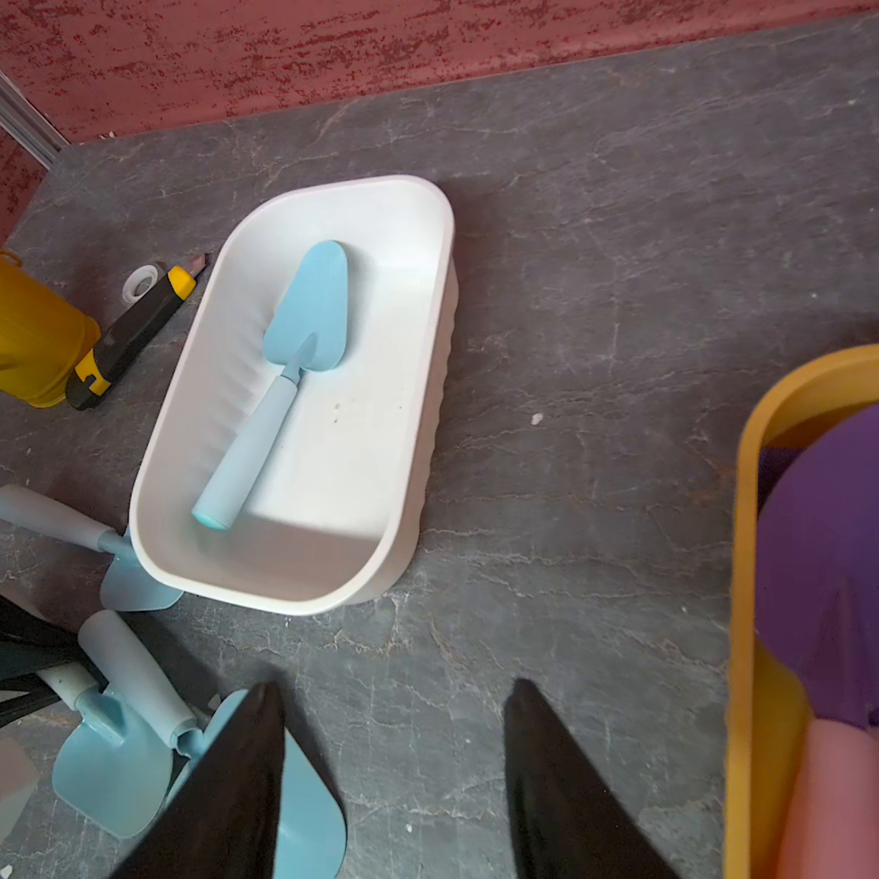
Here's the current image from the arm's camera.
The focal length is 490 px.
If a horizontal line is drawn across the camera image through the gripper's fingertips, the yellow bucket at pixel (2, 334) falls above it.
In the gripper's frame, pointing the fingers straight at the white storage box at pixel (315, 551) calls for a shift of 4.5 cm to the left and 10.7 cm down.
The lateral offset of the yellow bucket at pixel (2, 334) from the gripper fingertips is 30.0 cm to the left.
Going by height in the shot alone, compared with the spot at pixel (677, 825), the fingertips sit higher.
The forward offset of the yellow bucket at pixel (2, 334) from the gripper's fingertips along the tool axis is 30.7 cm.
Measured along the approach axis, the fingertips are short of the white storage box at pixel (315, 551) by 17.5 cm.
